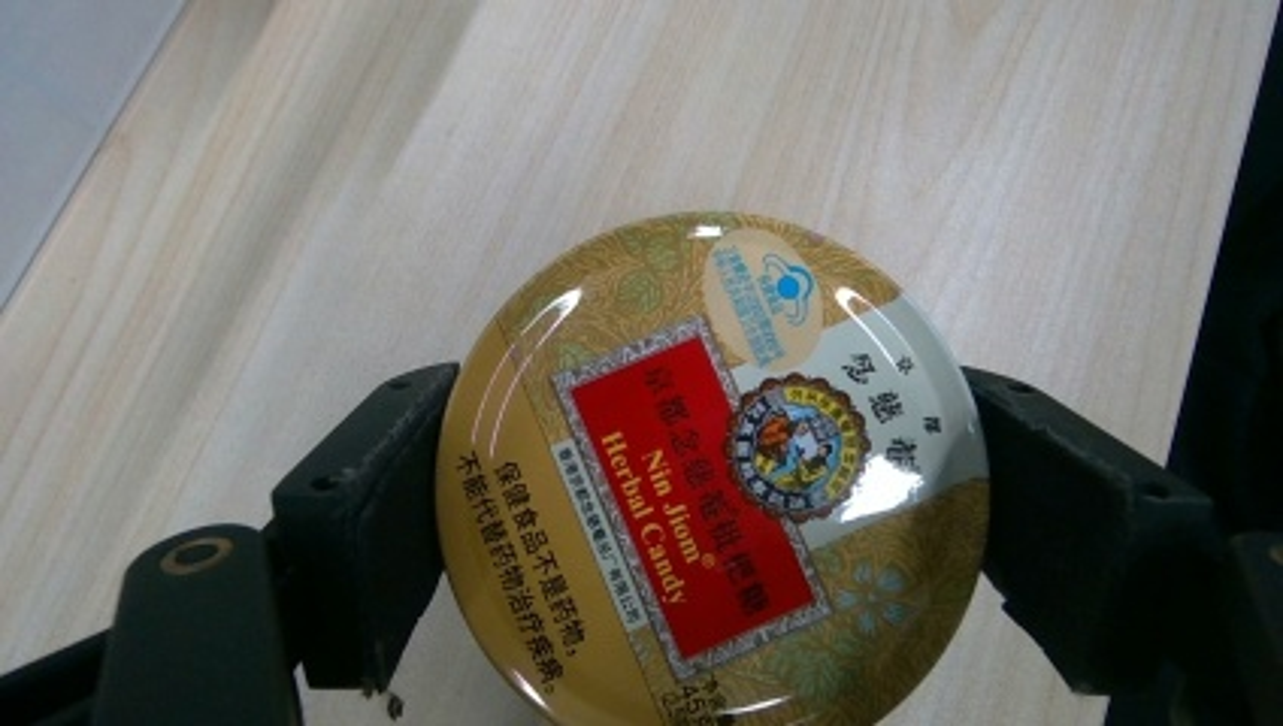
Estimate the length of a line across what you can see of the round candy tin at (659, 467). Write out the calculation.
Physical size ≈ 6.6 cm
Edges: (440, 467), (984, 467)
Apparent size = 984 − 440 = 544 px
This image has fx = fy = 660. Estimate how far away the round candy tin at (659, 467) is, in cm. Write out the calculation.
Distance = focal length × physical size ÷ apparent size = 660 × 6.6 ÷ 544 = 8.0 cm
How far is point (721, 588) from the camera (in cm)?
7.6
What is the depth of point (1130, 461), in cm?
7.1
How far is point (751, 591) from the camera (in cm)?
7.6
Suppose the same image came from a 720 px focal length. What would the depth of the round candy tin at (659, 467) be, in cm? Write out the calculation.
Distance = focal length × physical size ÷ apparent size = 720 × 6.6 ÷ 544 = 8.7 cm
